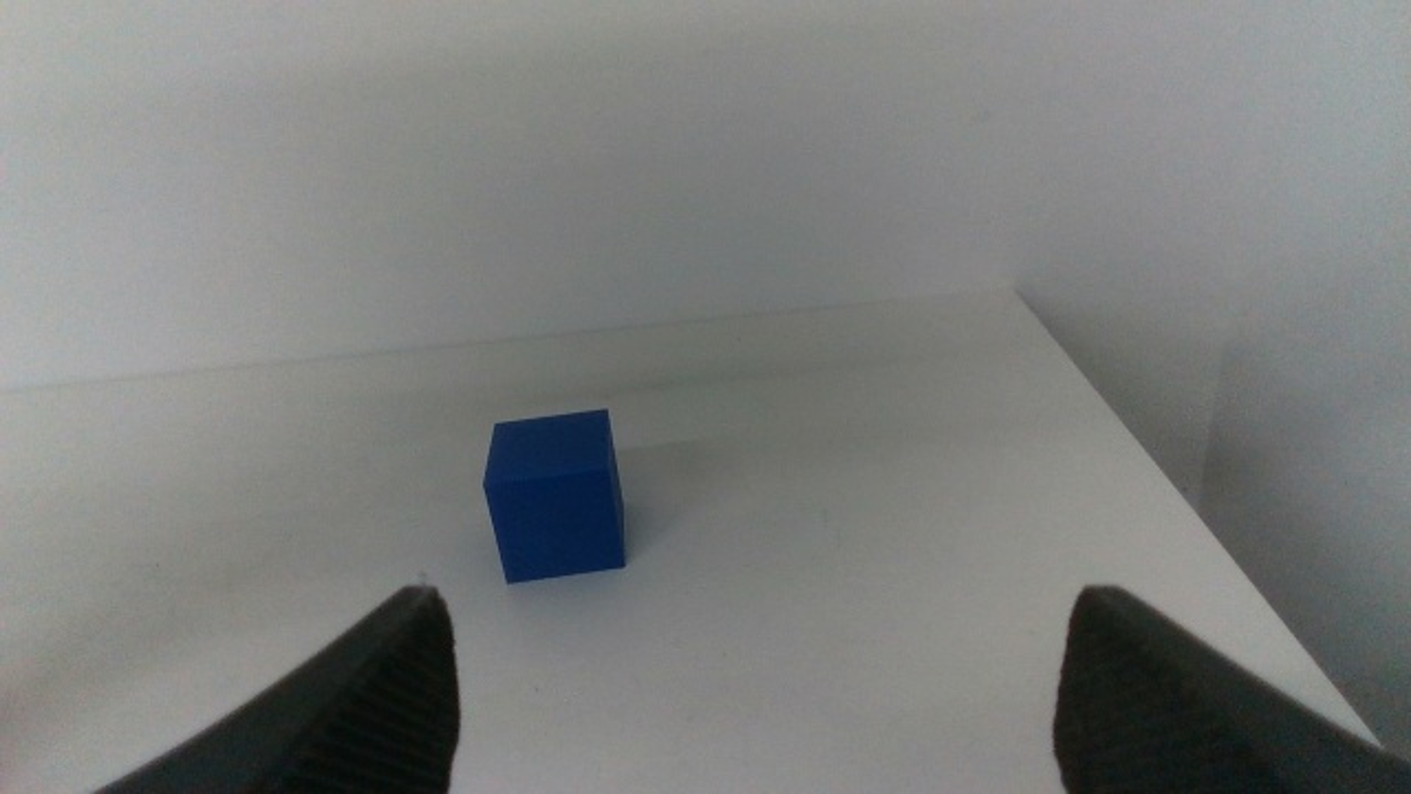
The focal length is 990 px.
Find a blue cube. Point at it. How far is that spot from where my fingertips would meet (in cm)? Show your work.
Where the fingertips would meet: pixel (752, 671), depth ≈ 11.9 cm
Blue cube: pixel (552, 466), depth ≈ 39.6 cm
Ahead = object depth − fingertip depth = 39.6 − 11.9 = 27.7 cm
Right of the fingertips ≈ -6.3 cm
Down from the fingertips ≈ -0.6 cm
Distance = √(ahead² + right² + down²) = √(27.7² + (-6.3)² + (-0.6)²) = 28.4 cm
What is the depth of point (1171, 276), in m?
0.639
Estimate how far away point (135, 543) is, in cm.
47.1
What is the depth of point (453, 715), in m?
0.117
